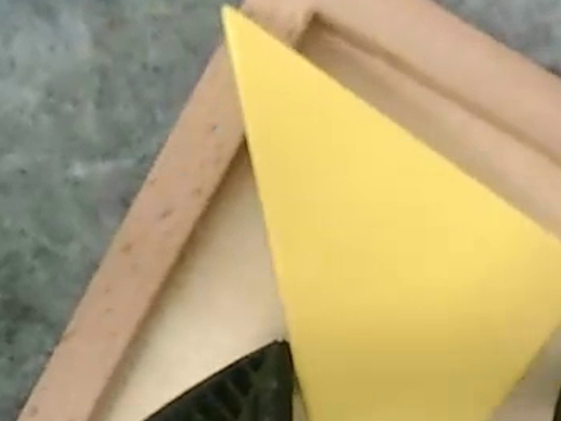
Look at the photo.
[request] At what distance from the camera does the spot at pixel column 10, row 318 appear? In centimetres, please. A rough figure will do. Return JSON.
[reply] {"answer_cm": 13}
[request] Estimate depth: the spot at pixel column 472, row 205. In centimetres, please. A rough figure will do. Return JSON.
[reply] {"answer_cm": 11}
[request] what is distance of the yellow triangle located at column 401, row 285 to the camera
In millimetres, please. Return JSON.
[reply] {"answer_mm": 113}
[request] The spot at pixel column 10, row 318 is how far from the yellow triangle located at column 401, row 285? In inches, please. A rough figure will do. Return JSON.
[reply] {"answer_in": 3}
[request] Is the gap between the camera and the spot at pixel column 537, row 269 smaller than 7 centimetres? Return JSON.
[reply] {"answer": false}
